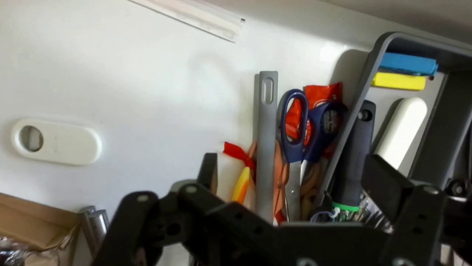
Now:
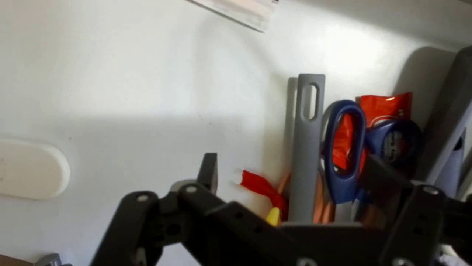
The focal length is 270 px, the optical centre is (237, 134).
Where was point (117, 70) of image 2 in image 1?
[134, 72]
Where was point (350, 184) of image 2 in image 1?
[299, 149]
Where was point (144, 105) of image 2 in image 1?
[153, 96]
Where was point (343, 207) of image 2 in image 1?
[294, 165]
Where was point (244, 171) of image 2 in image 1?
[225, 142]
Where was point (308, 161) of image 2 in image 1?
[268, 133]
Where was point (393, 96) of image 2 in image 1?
[328, 85]
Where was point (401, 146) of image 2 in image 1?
[336, 121]
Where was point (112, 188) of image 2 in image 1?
[132, 157]
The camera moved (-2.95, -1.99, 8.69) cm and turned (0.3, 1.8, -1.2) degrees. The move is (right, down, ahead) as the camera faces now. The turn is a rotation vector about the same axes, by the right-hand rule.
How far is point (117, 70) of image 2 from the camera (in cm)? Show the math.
In image 1: (134, 72)
Lens distortion: small
Corrected for the turn = (134, 72) rotated by (-0.3, -1.8, 1.2) degrees = (126, 70)
Disparity in x = 126 − 117 = 9 px, too small to triangulate
Estimated depth ≈ 21.3 cm
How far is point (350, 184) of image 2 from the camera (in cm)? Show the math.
In image 1: (299, 149)
Lens distortion: small
Corrected for the turn = (299, 149) rotated by (-0.3, -1.8, 1.2) degrees = (290, 152)
Disparity in x = 290 − 350 = -60 px
Pixels from centre = 290 − 237 = 53 px
Depth = (focal length × move right − pixels from centre × move ahead) / disparity = (270 × (-2.95) − 53 × 8.69) / (-60) = (-796.5 − 460.57) / (-60) = -1257.07 / (-60) = 21.0 cm
